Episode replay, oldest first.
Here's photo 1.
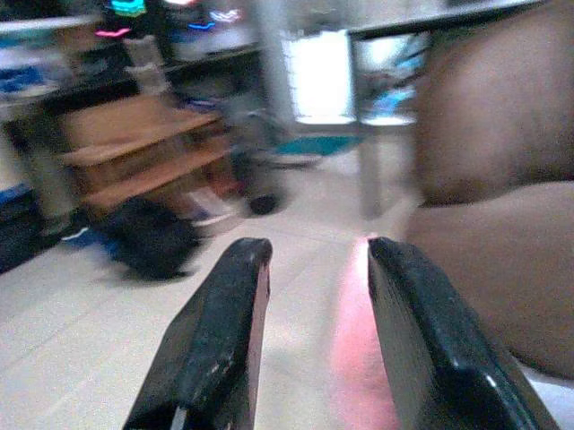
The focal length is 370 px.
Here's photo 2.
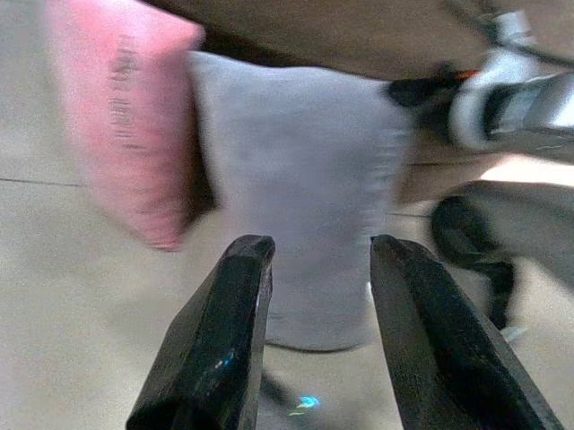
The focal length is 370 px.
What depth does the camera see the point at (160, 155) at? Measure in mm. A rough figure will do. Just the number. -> 477
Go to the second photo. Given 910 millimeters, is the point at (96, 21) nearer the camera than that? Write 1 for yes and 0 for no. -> 1
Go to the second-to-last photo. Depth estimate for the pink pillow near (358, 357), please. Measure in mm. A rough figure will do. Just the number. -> 595
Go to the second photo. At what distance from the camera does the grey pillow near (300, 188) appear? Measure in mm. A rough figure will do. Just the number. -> 382
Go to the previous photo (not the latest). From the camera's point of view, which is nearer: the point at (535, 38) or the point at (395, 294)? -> point at (395, 294)
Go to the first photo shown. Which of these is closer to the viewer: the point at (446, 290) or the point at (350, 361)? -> point at (446, 290)
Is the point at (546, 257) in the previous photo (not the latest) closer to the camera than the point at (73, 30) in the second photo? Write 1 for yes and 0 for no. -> 0
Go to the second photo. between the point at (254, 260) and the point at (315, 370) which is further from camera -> point at (315, 370)
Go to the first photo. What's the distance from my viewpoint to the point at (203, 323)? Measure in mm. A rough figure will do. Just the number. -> 63
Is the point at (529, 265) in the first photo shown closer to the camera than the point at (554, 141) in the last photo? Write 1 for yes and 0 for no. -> 0
